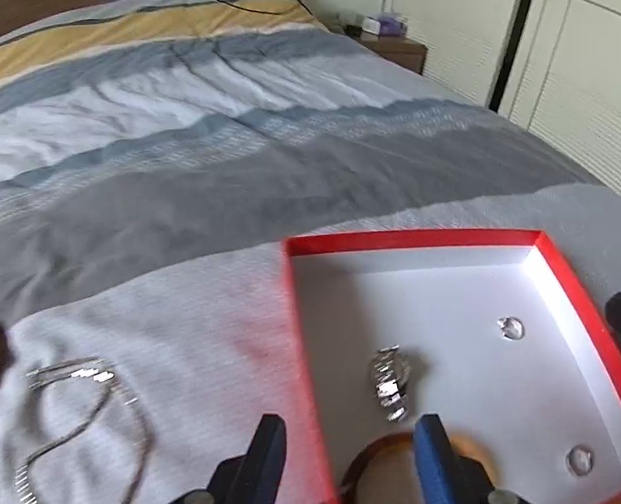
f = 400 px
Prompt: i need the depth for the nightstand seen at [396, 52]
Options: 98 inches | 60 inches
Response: 60 inches

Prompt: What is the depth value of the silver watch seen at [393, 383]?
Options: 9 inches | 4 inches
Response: 9 inches

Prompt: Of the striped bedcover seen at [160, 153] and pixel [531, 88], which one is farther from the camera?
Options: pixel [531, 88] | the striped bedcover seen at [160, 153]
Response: pixel [531, 88]

